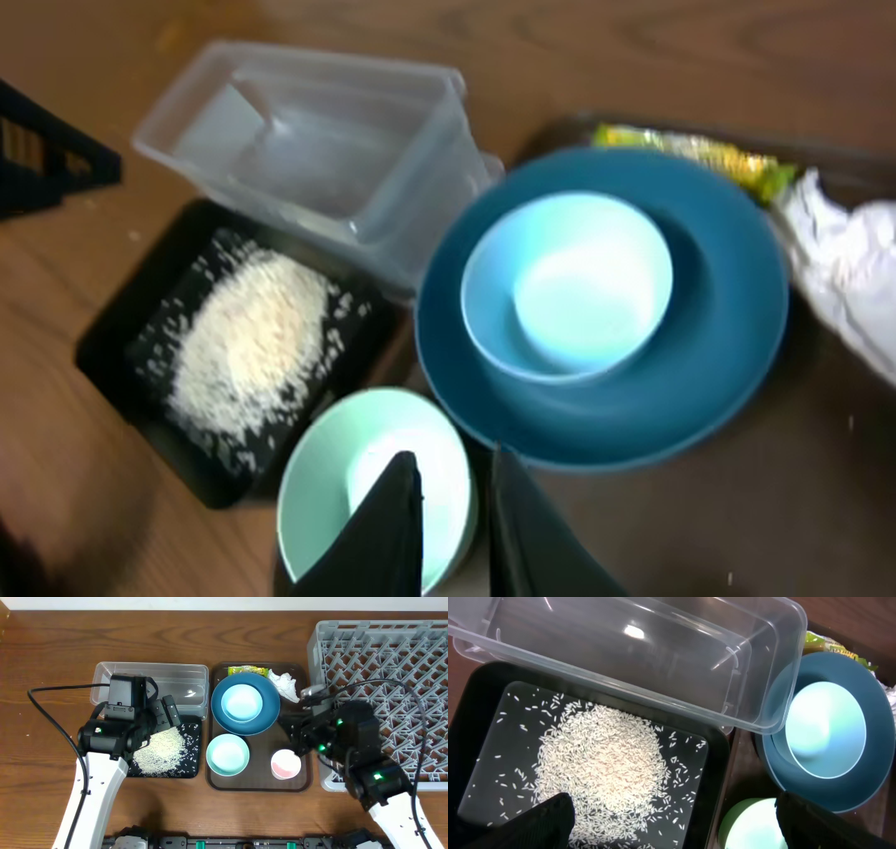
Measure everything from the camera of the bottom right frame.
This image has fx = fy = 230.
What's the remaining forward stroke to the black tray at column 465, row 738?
0.127 metres
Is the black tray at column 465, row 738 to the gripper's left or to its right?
left
